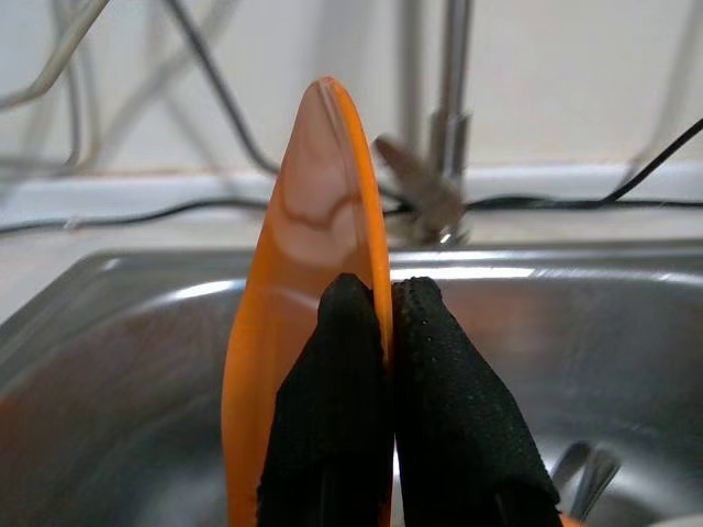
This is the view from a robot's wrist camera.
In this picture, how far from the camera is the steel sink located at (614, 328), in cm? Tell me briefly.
Around 30.2 cm.

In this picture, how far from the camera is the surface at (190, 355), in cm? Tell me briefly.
Around 29.2 cm.

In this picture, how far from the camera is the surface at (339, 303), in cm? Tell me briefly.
Around 8.0 cm.

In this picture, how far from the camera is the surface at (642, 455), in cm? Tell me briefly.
Around 32.2 cm.

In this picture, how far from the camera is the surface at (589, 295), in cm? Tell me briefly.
Around 29.7 cm.

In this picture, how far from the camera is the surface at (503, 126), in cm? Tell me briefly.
Around 35.7 cm.

